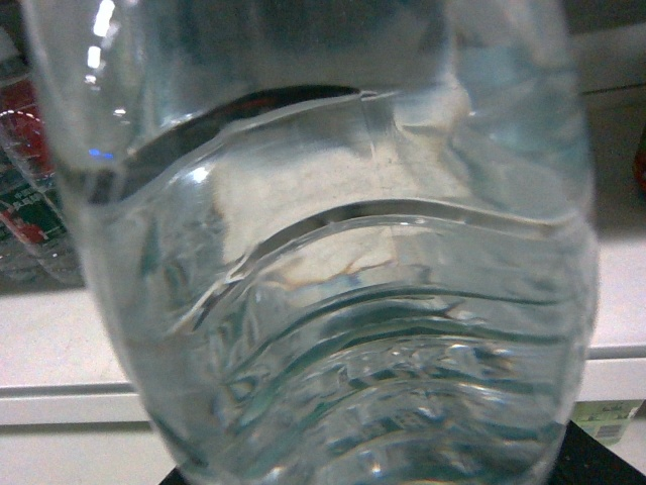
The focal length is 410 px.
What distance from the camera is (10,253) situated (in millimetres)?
386

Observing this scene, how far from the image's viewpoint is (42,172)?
27.8 cm

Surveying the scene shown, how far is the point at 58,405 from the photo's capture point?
12.31 inches

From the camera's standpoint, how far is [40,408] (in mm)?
317

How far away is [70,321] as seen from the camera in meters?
0.37

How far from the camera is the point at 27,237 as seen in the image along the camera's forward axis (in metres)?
0.35

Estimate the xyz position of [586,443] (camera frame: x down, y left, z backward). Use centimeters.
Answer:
(3.1, -4.1, -6.4)

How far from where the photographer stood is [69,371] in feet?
1.06

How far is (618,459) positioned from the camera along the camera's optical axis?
6.1 cm

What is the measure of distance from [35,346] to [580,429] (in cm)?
42.3

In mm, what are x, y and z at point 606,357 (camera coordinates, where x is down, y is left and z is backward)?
(67, -171, -247)

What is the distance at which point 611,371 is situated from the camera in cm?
24.2

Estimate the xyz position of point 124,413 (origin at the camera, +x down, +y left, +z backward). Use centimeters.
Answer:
(12.5, 15.9, -30.4)

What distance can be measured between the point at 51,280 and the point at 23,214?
11.2cm

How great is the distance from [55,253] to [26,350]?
8.9 centimetres
